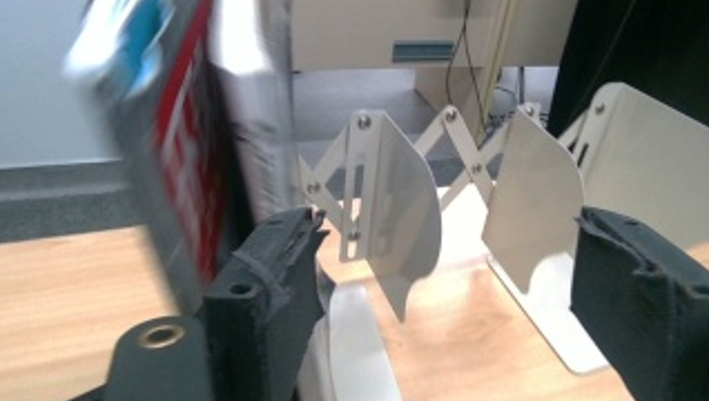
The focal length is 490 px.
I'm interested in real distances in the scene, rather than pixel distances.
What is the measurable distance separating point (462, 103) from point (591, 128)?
4.921ft

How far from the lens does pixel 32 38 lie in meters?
1.295

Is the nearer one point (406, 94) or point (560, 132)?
point (560, 132)

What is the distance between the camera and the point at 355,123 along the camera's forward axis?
329 millimetres

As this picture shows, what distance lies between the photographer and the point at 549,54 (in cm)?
175.3

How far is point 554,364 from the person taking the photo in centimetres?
35.2

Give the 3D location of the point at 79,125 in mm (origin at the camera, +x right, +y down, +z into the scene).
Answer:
(-785, -213, 1460)

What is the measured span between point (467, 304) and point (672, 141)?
0.200 m

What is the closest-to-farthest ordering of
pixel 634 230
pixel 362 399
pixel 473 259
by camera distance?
pixel 634 230 < pixel 362 399 < pixel 473 259

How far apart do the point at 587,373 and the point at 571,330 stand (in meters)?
0.040

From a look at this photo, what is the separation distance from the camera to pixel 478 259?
0.443 metres

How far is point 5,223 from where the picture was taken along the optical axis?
138.9 cm

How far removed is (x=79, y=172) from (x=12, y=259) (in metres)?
1.266

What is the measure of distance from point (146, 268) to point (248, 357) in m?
0.375

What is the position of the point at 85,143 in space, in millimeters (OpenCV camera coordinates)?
(-786, -166, 1496)

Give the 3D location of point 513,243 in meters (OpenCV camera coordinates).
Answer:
(0.132, 0.036, 0.390)

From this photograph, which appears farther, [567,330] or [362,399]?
[567,330]

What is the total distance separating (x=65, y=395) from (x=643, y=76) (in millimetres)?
1628

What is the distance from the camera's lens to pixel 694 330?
0.063 metres

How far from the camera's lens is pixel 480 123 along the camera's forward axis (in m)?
1.874

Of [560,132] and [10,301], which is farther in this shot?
[560,132]

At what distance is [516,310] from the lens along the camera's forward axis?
394mm

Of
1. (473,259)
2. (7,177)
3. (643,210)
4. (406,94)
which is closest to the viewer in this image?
(643,210)
